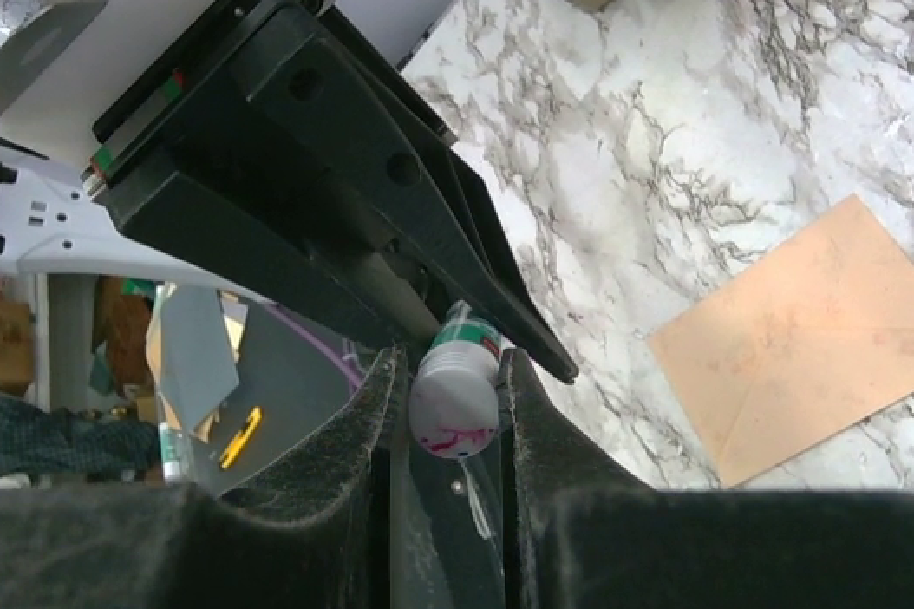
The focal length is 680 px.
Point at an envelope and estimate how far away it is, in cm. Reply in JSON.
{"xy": [831, 328], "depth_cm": 39.6}
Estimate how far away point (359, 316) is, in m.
0.181
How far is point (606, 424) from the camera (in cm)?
48.9
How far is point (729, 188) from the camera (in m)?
0.458
